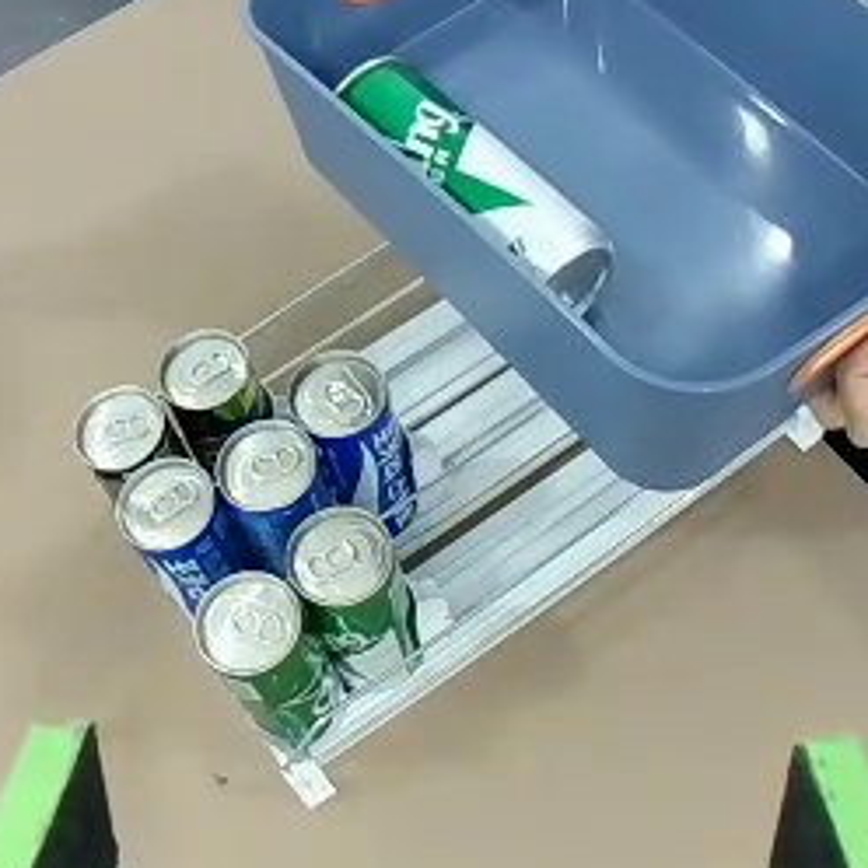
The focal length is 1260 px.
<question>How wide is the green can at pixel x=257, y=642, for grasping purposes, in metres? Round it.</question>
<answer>0.05</answer>
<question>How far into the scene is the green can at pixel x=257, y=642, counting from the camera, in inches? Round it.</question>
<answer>23</answer>
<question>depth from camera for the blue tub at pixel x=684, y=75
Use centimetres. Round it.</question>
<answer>56</answer>
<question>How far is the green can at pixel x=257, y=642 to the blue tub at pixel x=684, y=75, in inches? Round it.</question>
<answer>13</answer>
